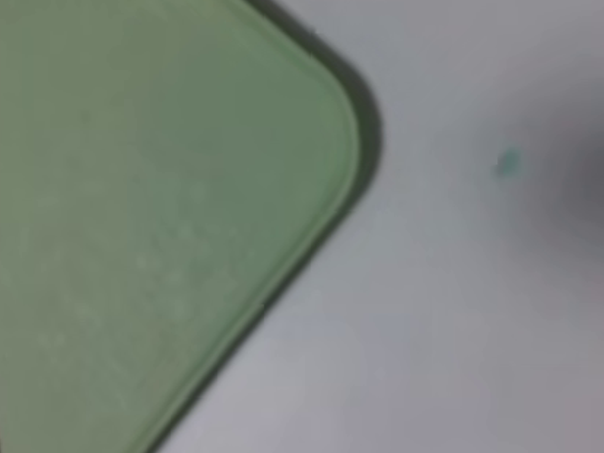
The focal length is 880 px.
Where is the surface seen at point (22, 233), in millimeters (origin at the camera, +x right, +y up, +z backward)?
(-105, -3, -335)

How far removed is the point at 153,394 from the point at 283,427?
0.162ft

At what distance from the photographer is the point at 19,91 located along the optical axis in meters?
0.33

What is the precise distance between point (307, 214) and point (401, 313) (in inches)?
1.91

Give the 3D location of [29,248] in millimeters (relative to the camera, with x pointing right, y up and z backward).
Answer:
(-102, -8, -335)

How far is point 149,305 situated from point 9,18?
11.9cm

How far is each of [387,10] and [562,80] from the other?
6.5 centimetres

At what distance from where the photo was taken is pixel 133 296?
32.9 centimetres

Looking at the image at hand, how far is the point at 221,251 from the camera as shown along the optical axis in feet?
1.05

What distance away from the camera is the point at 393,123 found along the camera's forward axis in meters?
0.31

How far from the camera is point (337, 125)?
310 mm

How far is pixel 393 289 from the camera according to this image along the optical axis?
0.31 meters

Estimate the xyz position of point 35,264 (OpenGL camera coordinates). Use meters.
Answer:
(-0.099, -0.014, -0.335)

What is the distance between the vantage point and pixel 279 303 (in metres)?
0.32

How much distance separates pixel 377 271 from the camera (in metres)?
0.31

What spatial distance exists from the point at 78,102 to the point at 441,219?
5.51 inches

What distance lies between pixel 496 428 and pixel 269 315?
3.49 inches

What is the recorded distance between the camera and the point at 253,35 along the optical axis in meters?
0.31
